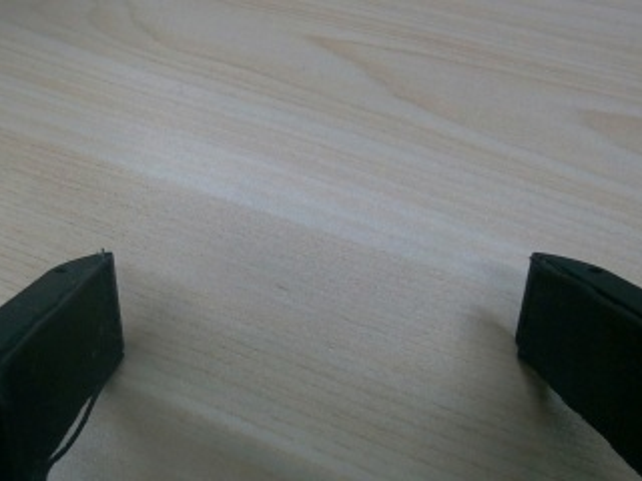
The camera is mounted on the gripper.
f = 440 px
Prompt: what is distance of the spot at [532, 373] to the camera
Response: ~0.102 meters.

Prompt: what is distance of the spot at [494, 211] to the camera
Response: ~0.121 meters.

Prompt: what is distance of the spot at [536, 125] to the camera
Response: ~0.137 meters.

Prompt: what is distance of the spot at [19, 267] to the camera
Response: ~0.102 meters.

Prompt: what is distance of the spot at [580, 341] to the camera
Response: ~0.076 meters.

